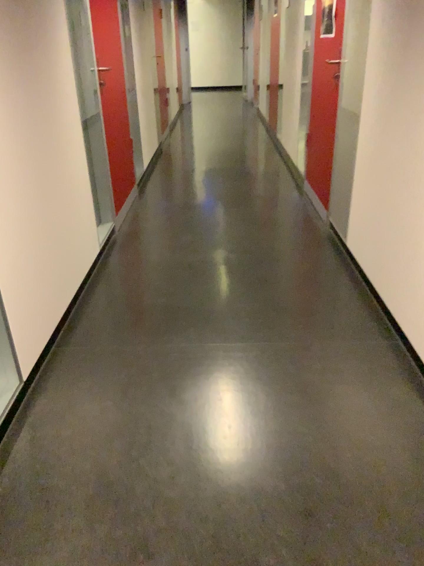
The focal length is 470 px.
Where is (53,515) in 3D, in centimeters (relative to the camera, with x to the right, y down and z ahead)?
(-45, 68, 135)

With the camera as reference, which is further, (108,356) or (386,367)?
(108,356)

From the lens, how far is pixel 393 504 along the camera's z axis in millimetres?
1345

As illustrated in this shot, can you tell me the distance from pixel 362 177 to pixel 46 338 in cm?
174

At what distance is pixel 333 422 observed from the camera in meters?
1.63

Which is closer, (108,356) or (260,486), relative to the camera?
(260,486)

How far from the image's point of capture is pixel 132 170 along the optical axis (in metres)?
4.07

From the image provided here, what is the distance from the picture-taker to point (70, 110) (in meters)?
2.43

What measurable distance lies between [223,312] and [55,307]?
79 centimetres

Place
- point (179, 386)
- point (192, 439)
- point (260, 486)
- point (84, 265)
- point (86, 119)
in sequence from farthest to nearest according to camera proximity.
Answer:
point (86, 119), point (84, 265), point (179, 386), point (192, 439), point (260, 486)

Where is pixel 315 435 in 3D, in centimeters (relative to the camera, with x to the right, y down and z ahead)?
(35, 53, 158)

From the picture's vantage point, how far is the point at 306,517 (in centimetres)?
131

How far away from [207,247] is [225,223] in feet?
1.55

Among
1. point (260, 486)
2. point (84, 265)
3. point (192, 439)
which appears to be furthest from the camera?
point (84, 265)

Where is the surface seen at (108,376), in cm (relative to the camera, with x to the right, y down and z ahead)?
(-41, 40, 190)

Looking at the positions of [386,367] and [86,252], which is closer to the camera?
[386,367]

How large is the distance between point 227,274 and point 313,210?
123 cm

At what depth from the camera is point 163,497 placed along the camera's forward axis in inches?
54.6

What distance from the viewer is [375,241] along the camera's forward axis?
2273mm

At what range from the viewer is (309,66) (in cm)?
386

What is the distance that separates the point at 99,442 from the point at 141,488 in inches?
9.8

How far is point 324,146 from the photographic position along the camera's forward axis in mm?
3311

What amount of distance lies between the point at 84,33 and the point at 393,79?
186 centimetres
